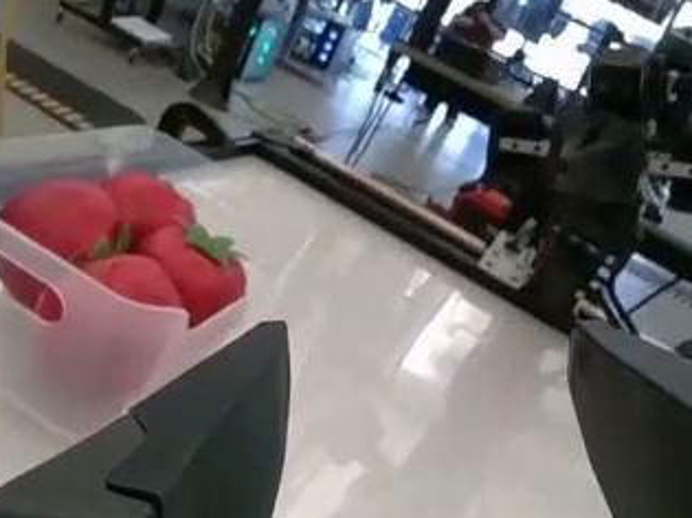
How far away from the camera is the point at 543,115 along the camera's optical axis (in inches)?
22.71

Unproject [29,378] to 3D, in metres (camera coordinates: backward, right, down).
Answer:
(-0.324, -0.142, 0.054)

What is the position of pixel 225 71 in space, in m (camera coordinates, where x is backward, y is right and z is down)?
(-3.505, -0.593, -0.927)

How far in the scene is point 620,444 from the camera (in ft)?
0.293

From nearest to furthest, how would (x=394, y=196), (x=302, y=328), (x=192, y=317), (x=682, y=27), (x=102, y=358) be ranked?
(x=102, y=358)
(x=192, y=317)
(x=302, y=328)
(x=682, y=27)
(x=394, y=196)

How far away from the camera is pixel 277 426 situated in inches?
3.82

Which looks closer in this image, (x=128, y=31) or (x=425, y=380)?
(x=425, y=380)

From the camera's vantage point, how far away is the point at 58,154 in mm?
409

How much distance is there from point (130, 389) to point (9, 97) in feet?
9.349

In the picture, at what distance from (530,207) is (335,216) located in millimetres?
205

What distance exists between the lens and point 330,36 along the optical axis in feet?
14.307

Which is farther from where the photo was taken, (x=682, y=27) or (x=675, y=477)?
(x=682, y=27)

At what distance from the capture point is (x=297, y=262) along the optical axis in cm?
58.2

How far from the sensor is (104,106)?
3.169m

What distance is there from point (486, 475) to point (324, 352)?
0.128 m

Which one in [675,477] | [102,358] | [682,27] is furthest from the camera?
[682,27]

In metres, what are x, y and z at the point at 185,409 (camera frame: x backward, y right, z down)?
(-0.077, -0.017, 0.016)

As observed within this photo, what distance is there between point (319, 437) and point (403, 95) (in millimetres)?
1099

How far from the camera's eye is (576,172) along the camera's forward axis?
0.526 metres

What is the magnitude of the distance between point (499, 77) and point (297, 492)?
1.139 metres

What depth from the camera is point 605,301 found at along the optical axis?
0.713m

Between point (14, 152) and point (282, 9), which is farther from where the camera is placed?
point (282, 9)
